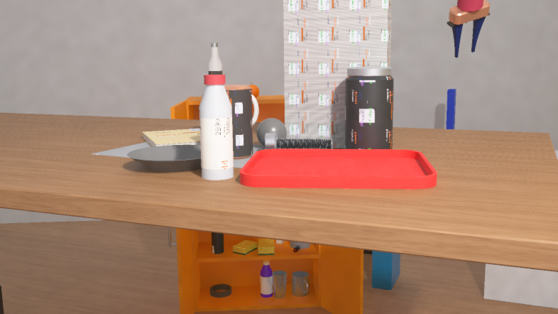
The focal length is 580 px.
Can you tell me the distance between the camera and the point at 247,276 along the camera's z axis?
2.749 metres

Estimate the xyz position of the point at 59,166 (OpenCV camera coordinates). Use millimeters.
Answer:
(-354, 15, 949)

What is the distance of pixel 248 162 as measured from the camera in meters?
0.875

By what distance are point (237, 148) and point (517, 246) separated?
0.526 meters

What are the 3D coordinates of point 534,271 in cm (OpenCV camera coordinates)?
(110.3, 49.4, 249.9)

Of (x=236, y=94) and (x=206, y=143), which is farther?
(x=236, y=94)

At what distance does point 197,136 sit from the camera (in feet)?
3.863

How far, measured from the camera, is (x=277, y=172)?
863mm

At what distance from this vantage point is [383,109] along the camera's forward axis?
969 mm

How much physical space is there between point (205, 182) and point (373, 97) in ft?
1.063

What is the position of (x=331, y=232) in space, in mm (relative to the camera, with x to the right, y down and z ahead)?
(57, 82, 629)

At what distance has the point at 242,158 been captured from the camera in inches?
38.96

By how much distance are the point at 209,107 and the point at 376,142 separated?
1.012 ft

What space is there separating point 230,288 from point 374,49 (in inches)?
73.63

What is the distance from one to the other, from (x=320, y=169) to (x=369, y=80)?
0.185 m

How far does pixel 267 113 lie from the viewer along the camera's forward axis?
2.619m

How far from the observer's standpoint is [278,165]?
3.008 feet

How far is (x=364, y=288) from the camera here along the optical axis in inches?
107.97

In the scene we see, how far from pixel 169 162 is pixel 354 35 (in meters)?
0.410
